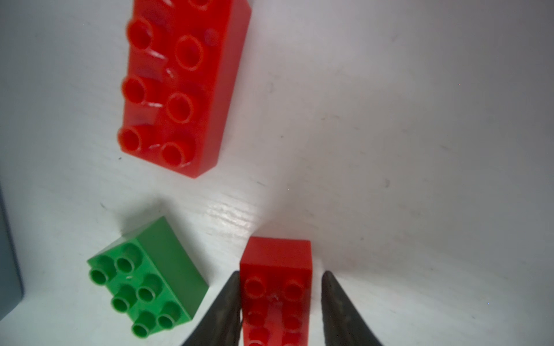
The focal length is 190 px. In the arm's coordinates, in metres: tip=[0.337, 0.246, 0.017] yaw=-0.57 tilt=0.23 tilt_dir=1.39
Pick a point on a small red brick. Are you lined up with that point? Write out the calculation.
Small red brick: pixel (276, 254)
Where the gripper would land: (279, 282)
Offset right in the image ≈ -0.001 m
Offset up in the image ≈ 0.017 m
Image right, in the arm's axes = (cos(yaw), sin(yaw)) = (cos(-0.57), sin(-0.57)) = (0.842, -0.540)
Image up, in the arm's axes = (-sin(yaw), cos(yaw)) = (0.540, 0.842)
Move = offset right × image right + offset up × image up = -0.001 × (0.842, -0.540) + 0.017 × (0.540, 0.842) = (0.008, 0.015) m
New position = tip + move = (0.337, 0.246) + (0.008, 0.015) = (0.345, 0.261) m
Length of the move = √(0.008² + 0.015²) = 0.017 m
Lined up (within 0.02 m)? 0.017 < 0.02, so yes
